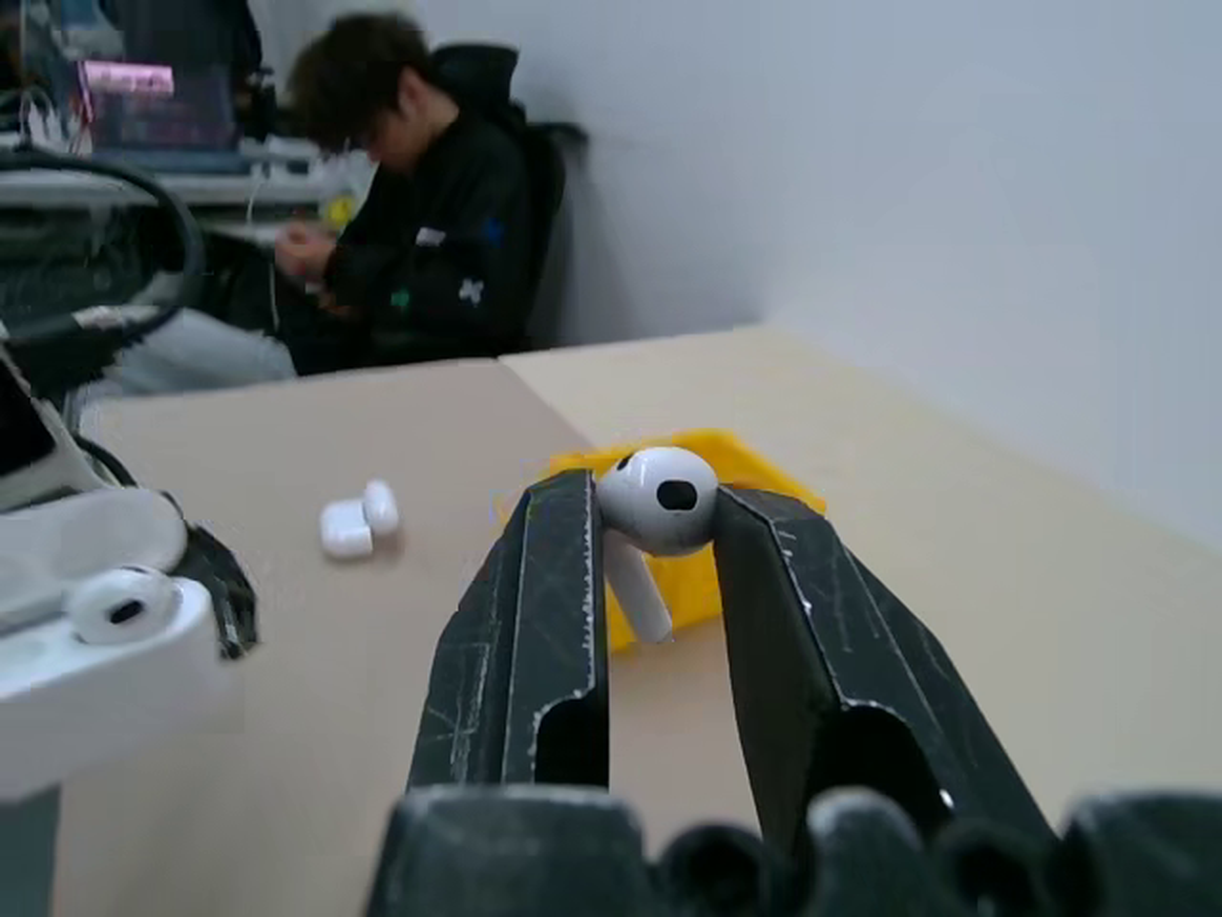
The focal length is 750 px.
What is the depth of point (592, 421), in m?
0.724
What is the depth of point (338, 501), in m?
0.558
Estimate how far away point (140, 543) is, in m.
0.144
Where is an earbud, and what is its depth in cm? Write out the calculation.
Location: (128, 602)
Opposite edges: (113, 569), (131, 640)
Apparent size = √((131 - 113)² + (640 - 569)²) = 73 px
True size ≈ 1.3 cm
Distance from the camera = focal length × true size / apparent size = 750 × 1.3 / 73 = 13.4 cm
